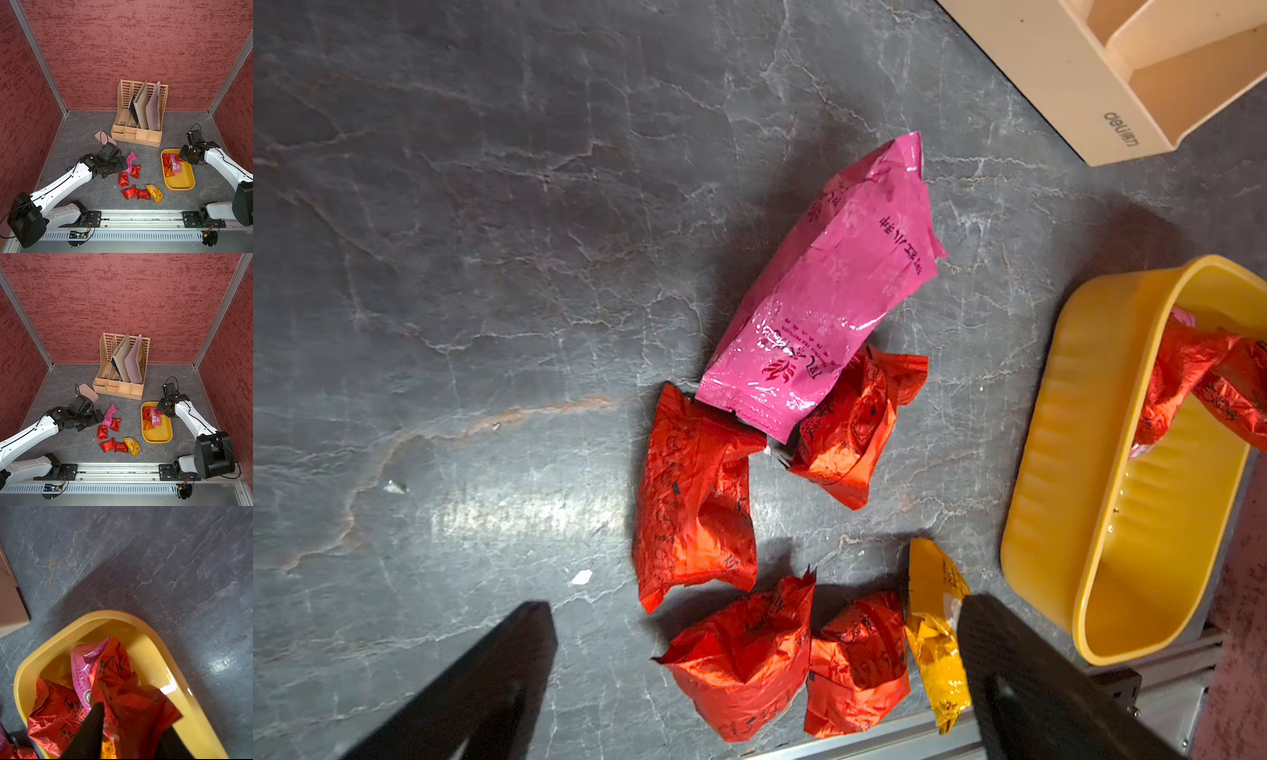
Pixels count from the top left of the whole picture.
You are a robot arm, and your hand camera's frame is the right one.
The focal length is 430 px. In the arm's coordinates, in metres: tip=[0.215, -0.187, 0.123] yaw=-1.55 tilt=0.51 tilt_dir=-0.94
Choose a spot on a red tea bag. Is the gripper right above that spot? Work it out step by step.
Red tea bag: at (1235, 387)
Going straight down, the gripper lands at: (666, 469)
Gap right in the image ≈ 0.301 m
Gap up in the image ≈ 0.018 m
Image right, in the arm's axes = (cos(yaw), sin(yaw)) = (cos(-1.55), sin(-1.55)) = (0.021, -1.000)
Image up, in the arm's axes = (-sin(yaw), cos(yaw)) = (1.000, 0.021)
Move = gap right × image right + gap up × image up = 0.301 × (0.021, -1.000) + 0.018 × (1.000, 0.021) = (0.024, -0.301) m
New position = tip + move = (0.215, -0.187) + (0.024, -0.301) = (0.239, -0.488) m
Length of the move = √(0.024² + (-0.301)²) = 0.302 m
Lined up (within 0.02 m)? 0.302 ≥ 0.02, so no
